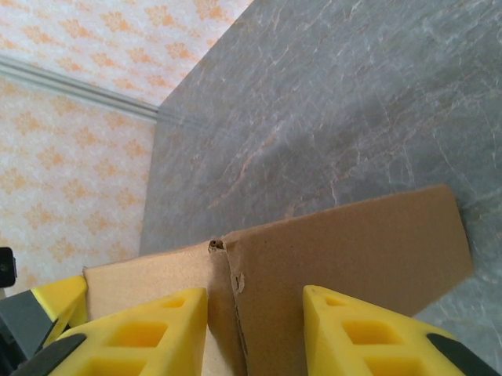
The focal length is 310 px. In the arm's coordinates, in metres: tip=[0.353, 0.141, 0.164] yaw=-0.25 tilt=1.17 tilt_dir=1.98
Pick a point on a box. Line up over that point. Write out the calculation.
Box: pixel (251, 313)
Spot straight below the gripper: (255, 300)
Error right in the picture ≈ 0.003 m
Error up in the picture ≈ -0.003 m
Picture right, in the arm's axes = (cos(yaw), sin(yaw)) = (cos(-0.25), sin(-0.25)) = (0.969, -0.247)
Picture up, in the arm's axes = (-sin(yaw), cos(yaw)) = (0.247, 0.969)
Move = error right · picture right + error up · picture up = 0.003 · (0.969, -0.247) + (-0.003) · (0.247, 0.969) = (0.002, -0.004) m
Goal = tip + move = (0.353, 0.141) + (0.002, -0.004) = (0.355, 0.137) m
Length of the move = √(0.002² + (-0.004)²) = 0.004 m
Lined up before the move (within 0.02 m)? 0.004 < 0.02, so yes
